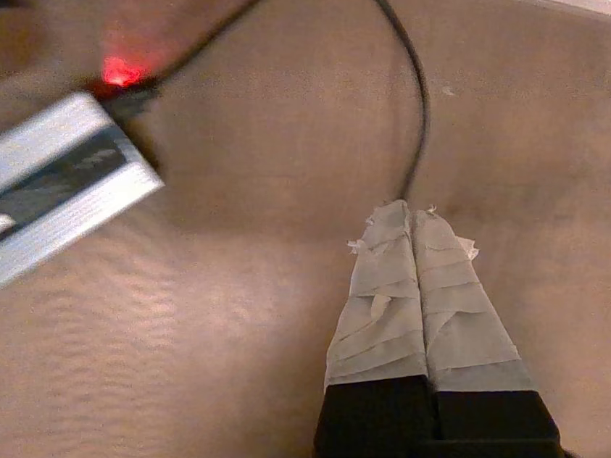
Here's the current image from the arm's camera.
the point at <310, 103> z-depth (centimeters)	52.3
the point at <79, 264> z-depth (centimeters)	52.2
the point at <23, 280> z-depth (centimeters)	51.1
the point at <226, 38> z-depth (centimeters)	47.3
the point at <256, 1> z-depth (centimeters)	46.8
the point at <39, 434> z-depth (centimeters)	59.0
